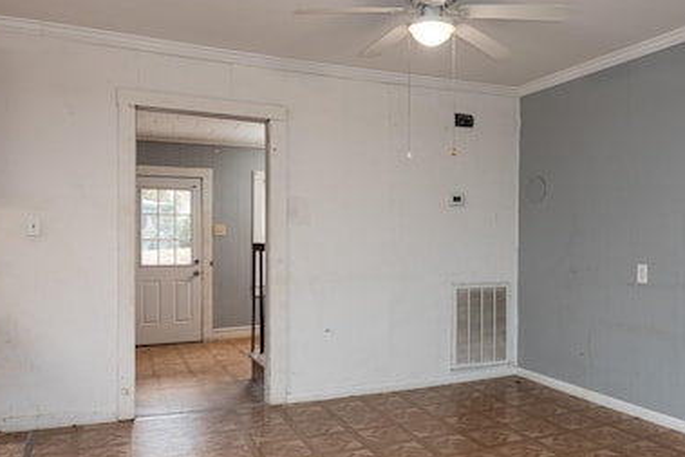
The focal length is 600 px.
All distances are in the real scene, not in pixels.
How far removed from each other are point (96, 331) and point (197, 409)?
92cm

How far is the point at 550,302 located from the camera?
5.02m

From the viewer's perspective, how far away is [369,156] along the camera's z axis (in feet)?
16.5

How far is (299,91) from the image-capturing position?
4.85 m

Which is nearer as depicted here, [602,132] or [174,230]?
[602,132]

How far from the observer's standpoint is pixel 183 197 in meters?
7.99

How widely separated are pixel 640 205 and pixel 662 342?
3.20 ft

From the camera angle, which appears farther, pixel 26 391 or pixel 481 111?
pixel 481 111

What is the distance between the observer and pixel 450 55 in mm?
4537

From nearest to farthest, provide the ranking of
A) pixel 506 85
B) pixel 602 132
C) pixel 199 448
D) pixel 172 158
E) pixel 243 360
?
pixel 199 448 < pixel 602 132 < pixel 506 85 < pixel 243 360 < pixel 172 158

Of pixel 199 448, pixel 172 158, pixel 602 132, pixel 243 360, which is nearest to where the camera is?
pixel 199 448

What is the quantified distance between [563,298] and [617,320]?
0.61m

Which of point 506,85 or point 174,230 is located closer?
point 506,85

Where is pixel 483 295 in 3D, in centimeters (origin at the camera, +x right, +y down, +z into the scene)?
(128, 61, 534)

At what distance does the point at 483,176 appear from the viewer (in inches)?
212

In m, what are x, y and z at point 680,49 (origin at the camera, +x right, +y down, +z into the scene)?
(2.26, -1.20, 3.86)

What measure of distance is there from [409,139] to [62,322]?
2.94 m

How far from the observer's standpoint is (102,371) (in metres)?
4.33

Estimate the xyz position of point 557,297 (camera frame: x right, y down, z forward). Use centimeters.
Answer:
(183, 58, 494)

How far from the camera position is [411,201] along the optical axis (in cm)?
515

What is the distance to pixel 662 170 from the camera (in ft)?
13.0

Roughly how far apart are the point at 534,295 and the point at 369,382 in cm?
165

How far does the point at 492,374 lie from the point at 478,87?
259cm
